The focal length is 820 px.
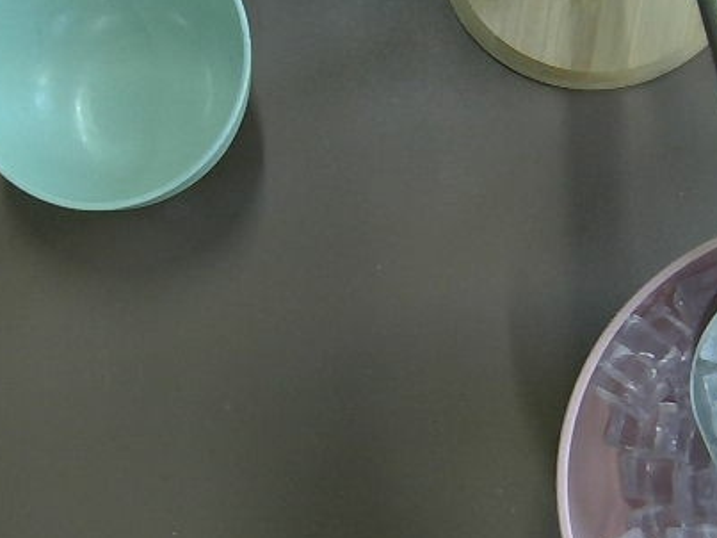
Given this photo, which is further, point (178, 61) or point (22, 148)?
point (178, 61)

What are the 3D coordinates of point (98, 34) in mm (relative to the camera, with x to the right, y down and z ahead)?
(-129, -116, 416)

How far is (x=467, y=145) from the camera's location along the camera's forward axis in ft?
1.340

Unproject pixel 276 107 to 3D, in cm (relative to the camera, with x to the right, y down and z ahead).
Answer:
(-4.1, -8.1, 41.9)

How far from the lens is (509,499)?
1.265 feet

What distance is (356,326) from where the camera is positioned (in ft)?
1.319

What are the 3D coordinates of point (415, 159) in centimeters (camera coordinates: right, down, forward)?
(2.8, -5.4, 41.0)

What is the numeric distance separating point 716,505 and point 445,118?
213 millimetres

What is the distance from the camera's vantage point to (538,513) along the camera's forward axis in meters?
0.384

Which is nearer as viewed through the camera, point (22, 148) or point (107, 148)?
point (22, 148)

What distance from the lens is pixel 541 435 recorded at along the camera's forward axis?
1.273 feet

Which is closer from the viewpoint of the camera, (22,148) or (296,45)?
(22,148)

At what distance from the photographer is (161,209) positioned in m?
0.417

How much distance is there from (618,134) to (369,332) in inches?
6.04

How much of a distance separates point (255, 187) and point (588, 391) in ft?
0.635

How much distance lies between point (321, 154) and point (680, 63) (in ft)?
0.583

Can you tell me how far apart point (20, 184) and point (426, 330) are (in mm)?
197

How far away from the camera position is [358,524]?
0.390 metres

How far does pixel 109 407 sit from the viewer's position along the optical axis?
0.407 metres

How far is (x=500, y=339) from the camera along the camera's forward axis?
0.395 metres

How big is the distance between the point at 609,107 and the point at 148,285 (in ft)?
0.797
